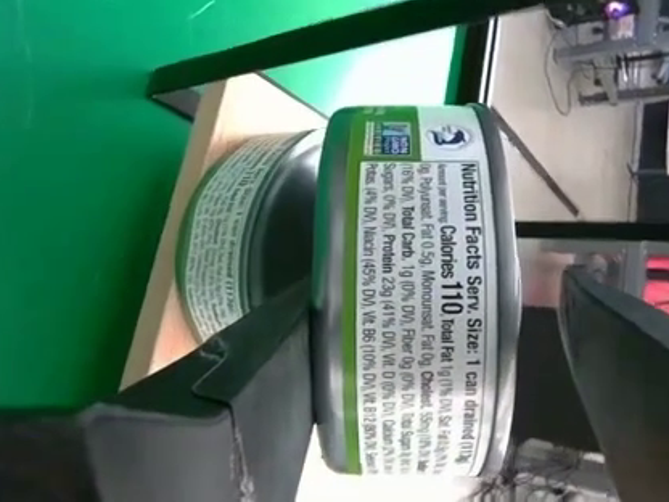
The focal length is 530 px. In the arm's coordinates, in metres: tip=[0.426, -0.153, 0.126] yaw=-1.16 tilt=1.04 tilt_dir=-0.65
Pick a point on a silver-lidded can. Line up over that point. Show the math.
Silver-lidded can: at (415, 245)
Going straight down, the gripper lands at: (126, 278)
Error right in the image ≈ -0.017 m (measured parallel to the ground, though from here the point appears right of the landing spot)
Error up in the image ≈ 0.011 m
Image right, in the arm's axes = (cos(yaw), sin(yaw)) = (cos(-1.16), sin(-1.16)) = (0.399, -0.917)
Image up, in the arm's axes = (-sin(yaw), cos(yaw)) = (0.917, 0.399)
Move = error right × image right + error up × image up = -0.017 × (0.399, -0.917) + 0.011 × (0.917, 0.399) = (0.003, 0.020) m
Goal = tip + move = (0.426, -0.153) + (0.003, 0.020) = (0.429, -0.133) m
Length of the move = √(0.003² + 0.020²) = 0.02022 m
Lined up before moving (within 0.02 m)? 0.02022 ≥ 0.02, so no
